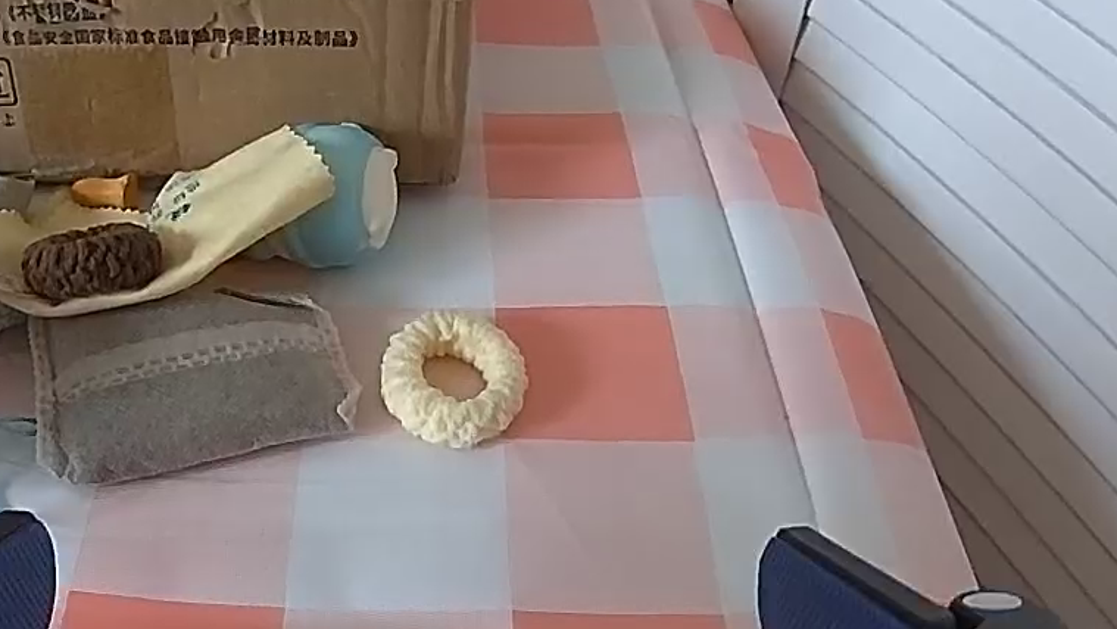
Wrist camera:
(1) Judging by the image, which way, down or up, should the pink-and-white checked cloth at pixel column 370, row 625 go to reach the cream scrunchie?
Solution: up
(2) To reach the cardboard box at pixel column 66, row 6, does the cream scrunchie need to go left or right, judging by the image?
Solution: left
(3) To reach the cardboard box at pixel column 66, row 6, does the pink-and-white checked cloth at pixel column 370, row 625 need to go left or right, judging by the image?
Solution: left
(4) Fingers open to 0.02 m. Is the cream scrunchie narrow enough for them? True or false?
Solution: false
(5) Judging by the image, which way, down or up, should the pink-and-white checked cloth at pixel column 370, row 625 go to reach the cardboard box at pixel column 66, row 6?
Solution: up
